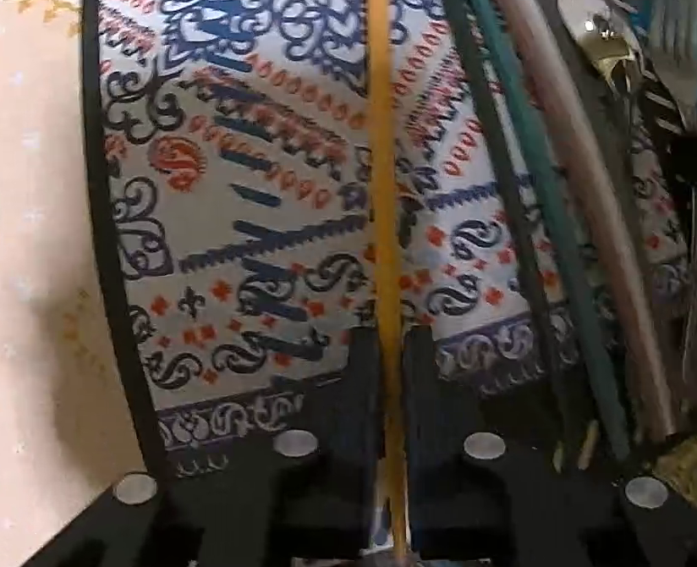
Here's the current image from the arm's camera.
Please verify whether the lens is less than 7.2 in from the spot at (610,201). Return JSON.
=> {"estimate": true}
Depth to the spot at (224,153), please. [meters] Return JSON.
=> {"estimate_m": 0.136}
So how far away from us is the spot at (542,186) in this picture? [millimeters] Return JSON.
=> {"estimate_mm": 139}
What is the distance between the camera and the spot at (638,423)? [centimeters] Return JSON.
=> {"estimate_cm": 13.7}
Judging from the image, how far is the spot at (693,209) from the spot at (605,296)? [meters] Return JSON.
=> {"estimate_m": 0.049}
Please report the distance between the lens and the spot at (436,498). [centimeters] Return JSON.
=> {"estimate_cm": 7.0}
